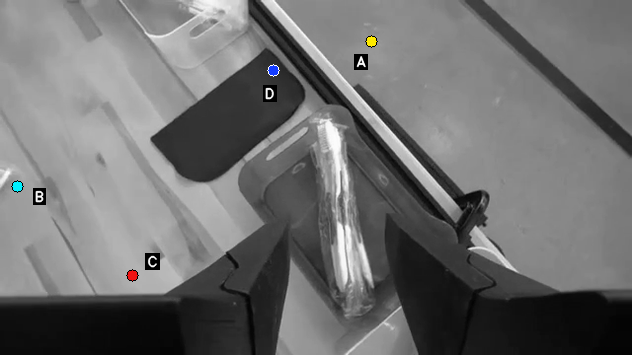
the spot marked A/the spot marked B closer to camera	spot marked B
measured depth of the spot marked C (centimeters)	37.4
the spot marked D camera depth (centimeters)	43.5
